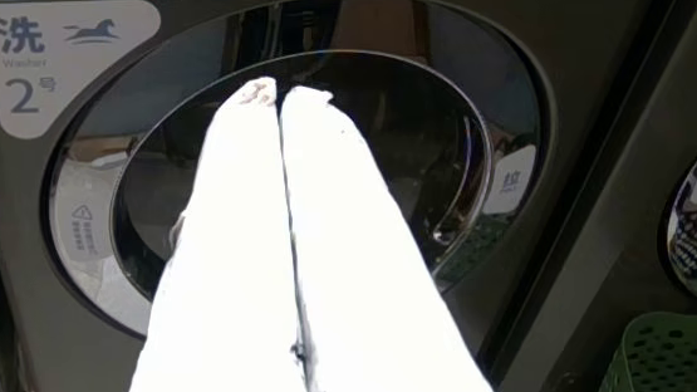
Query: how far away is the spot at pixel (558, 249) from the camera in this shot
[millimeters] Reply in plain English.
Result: The camera sees the spot at pixel (558, 249) at a depth of 1150 millimeters.
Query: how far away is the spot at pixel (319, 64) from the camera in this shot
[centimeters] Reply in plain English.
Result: The distance from the camera to the spot at pixel (319, 64) is 77.3 centimeters.
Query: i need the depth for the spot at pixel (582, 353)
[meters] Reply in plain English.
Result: The depth of the spot at pixel (582, 353) is 1.292 meters.
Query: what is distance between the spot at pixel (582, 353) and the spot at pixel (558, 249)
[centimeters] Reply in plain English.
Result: As the crow flies, the spot at pixel (582, 353) to the spot at pixel (558, 249) is 22.4 centimeters.
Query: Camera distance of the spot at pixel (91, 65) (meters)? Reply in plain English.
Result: The spot at pixel (91, 65) appears at a camera distance of 0.694 meters.
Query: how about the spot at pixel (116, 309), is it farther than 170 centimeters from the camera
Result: no
